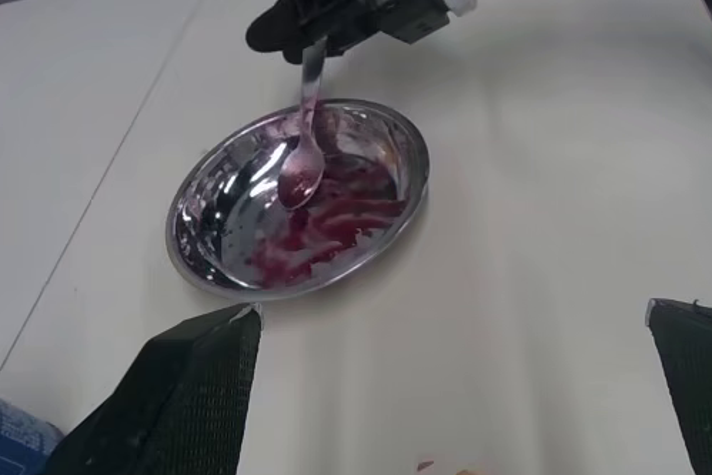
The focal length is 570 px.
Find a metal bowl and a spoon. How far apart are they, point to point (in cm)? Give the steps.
Metal bowl: pixel (226, 207), depth ≈ 30.6 cm
Spoon: pixel (304, 164), depth ≈ 31.7 cm
Gap across the image ≈ 4.8 cm
Depth gap = 31.7 - 30.6 = 1.1 cm
Straight-line distance = sqrt(gap across the image^2 + depth gap^2) = sqrt(4.8^2 + 1.1^2) = 4.9 cm
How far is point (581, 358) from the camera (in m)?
0.219
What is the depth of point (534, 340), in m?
0.229
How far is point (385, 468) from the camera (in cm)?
21.1
